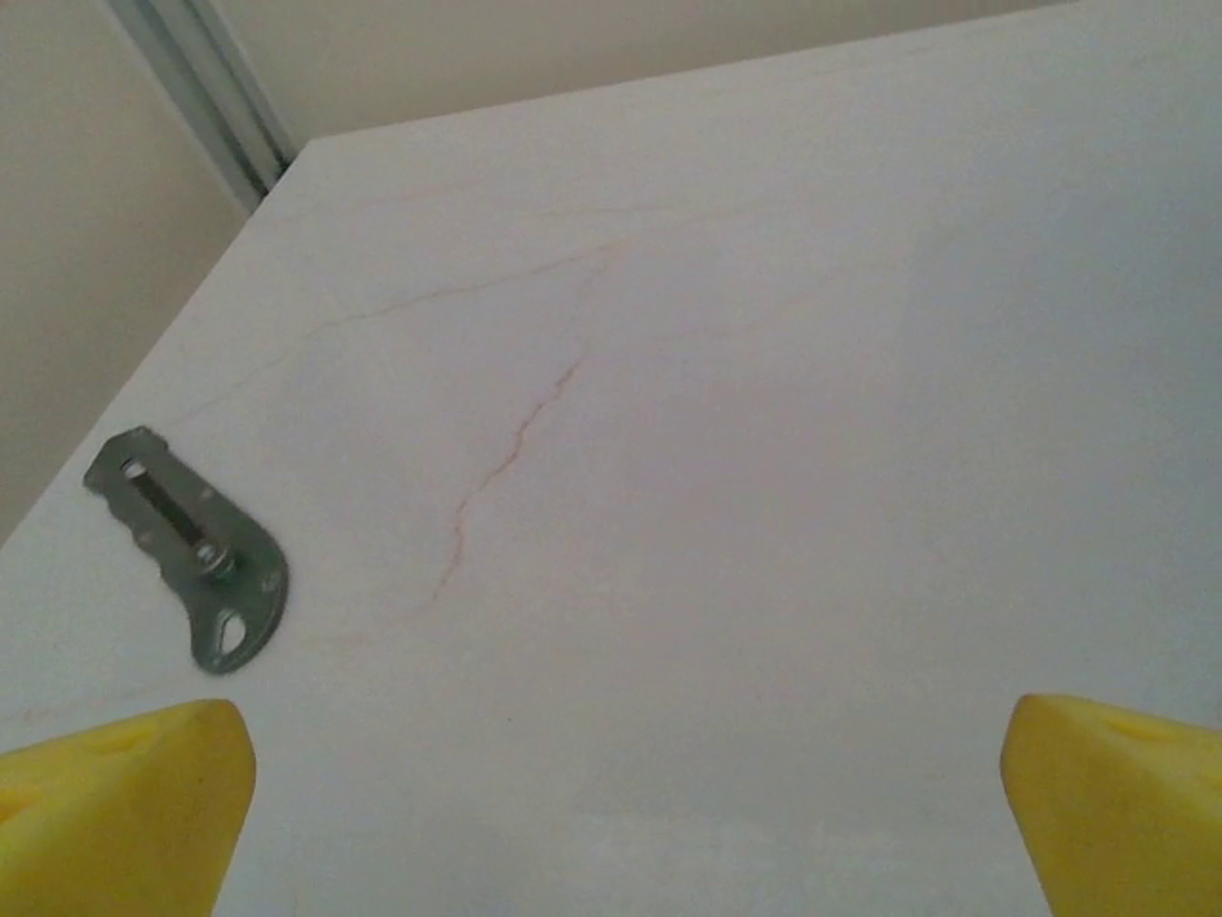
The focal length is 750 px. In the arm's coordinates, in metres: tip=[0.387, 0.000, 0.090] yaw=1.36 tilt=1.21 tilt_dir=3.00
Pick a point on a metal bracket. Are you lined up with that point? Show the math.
Metal bracket: at (189, 554)
Spot straight below the gripper: (701, 889)
Gap right in the image: about -0.153 m
Gap up in the image: about 0.100 m
Image right, in the arm's axes = (cos(yaw), sin(yaw)) = (cos(1.36), sin(1.36)) = (0.209, 0.978)
Image up, in the arm's axes = (-sin(yaw), cos(yaw)) = (-0.978, 0.209)
Move = gap right * image right + gap up * image up = -0.153 * (0.209, 0.978) + 0.100 * (-0.978, 0.209) = (-0.130, -0.129) m
Goal = tip + move = (0.387, 0.000) + (-0.130, -0.129) = (0.257, -0.129) m
Length of the move = sqrt((-0.130)^2 + (-0.129)^2) = 0.183 m
Lined up (within 0.02 m)? 0.183 >= 0.02, so no
